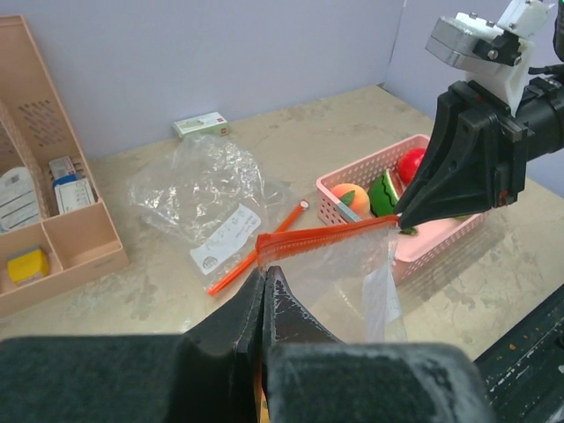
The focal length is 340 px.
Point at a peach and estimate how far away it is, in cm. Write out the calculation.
Position in the image: (359, 204)
Edge pixels: (339, 184), (370, 210)
Size in the image = sqrt((370 - 339)^2 + (210 - 184)^2) = 40 px
Real size: about 6.7 cm
Depth = focal length * real size / size in the image = 340 * 6.7 / 40 = 57.0 cm
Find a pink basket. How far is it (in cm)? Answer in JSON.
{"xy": [408, 260], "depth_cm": 47.3}
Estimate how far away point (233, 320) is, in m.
0.086
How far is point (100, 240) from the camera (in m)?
0.546
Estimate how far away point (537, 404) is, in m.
0.424
